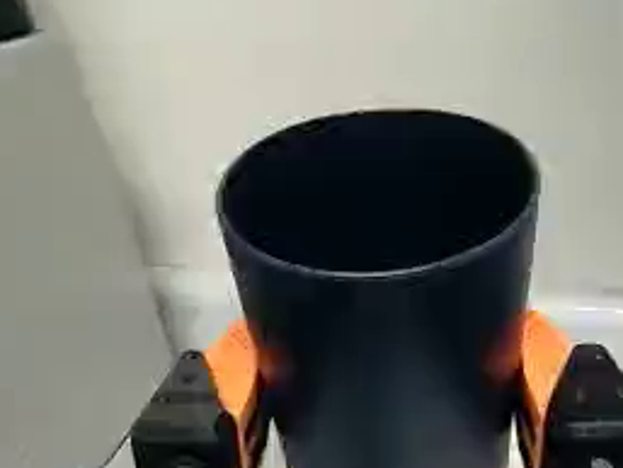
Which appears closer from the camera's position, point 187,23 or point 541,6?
point 541,6

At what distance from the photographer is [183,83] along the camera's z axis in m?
0.472

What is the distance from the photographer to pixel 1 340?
367 millimetres

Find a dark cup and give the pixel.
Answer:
(386, 440)

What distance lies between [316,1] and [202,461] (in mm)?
348

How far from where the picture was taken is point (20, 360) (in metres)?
0.381

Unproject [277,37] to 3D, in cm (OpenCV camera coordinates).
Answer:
(-2.3, -14.4, 42.7)

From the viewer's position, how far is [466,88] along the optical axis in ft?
1.302

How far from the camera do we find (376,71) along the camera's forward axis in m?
0.413

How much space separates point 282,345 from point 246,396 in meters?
0.033

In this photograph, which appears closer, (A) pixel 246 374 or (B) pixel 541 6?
(A) pixel 246 374

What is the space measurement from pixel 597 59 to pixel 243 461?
0.343 m

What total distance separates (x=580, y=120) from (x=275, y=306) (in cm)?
34.7

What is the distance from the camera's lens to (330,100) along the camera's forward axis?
43.6 centimetres

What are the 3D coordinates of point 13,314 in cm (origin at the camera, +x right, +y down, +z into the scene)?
(-17.6, 4.8, 37.4)

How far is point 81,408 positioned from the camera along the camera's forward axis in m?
0.429

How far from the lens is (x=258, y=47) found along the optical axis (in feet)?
1.430

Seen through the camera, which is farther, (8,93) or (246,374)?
(8,93)
